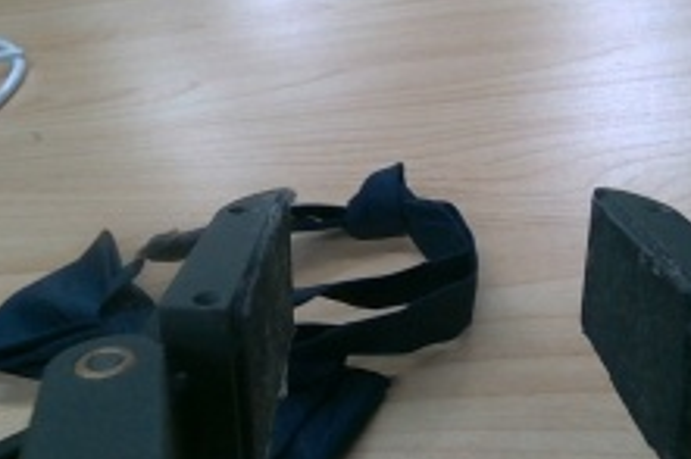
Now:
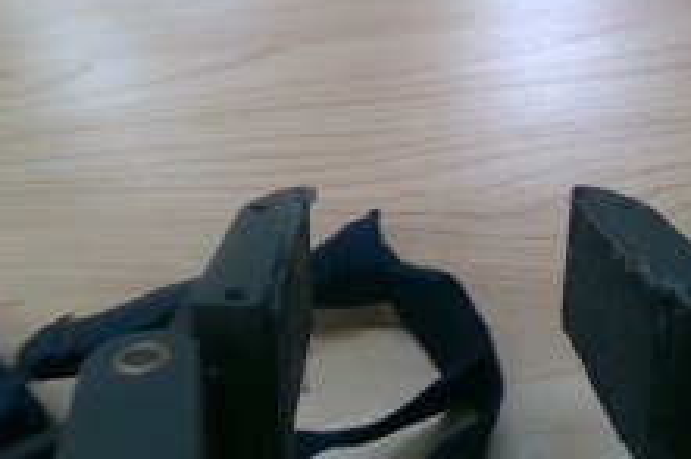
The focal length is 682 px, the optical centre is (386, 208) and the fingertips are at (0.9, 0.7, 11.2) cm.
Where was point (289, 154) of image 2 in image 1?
[344, 140]
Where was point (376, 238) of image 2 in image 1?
[400, 184]
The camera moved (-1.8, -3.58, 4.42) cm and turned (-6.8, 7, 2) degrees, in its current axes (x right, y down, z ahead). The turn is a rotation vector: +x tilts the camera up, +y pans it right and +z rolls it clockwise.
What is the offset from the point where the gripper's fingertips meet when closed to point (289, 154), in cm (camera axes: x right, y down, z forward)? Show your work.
Same point in image 1: (344, 140)
Lens distortion: small
Corrected for the turn = (344, 140) rotated by (6.8, -7, -2) degrees = (254, 58)
Shift in y = 58 − 154 = -96 px
Pixels from centre = 58 − 208 = -150 px
Depth = (focal length × move down − pixels from centre × move ahead) / shift = (682 × (-3.58) − (-150) × 4.42) / (-96) = (-2441.56 − (-663)) / (-96) = -1778.56 / (-96) = 18.5 cm
Right of the camera = (x − centre x) × depth / focal length = (289 − 386) × 18.5 / 682 = -2.6 cm
Down from the camera = (y − centre y) × depth / focal length = (154 − 208) × 18.5 / 682 = -1.5 cm
From the fingertips = (right, down, depth) − fingertips = (-2.6, -1.5, 18.5) − (0.9, 0.7, 11.2) = (-3.5, -2.2, 7.3) cm
Would closing now pinch that exact spot? no
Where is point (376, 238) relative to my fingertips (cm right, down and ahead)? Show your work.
Same point in image 1: (400, 184)
Lens distortion: small
Corrected for the turn = (400, 184) rotated by (6.8, -7, -2) degrees = (314, 103)
Shift in y = 103 − 238 = -135 px
Pixels from centre = 103 − 208 = -105 px
Depth = (focal length × move down − pixels from centre × move ahead) / shift = (682 × (-3.58) − (-105) × 4.42) / (-135) = (-2441.56 − (-464.1)) / (-135) = -1977.46 / (-135) = 14.6 cm
Right of the camera = (x − centre x) × depth / focal length = (376 − 386) × 14.6 / 682 = -0.2 cm
Down from the camera = (y − centre y) × depth / focal length = (238 − 208) × 14.6 / 682 = 0.6 cm
From the fingertips = (right, down, depth) − fingertips = (-0.2, 0.6, 14.6) − (0.9, 0.7, 11.2) = (-1.1, -0.1, 3.4) cm
Would closing now pinch that exact spot? no
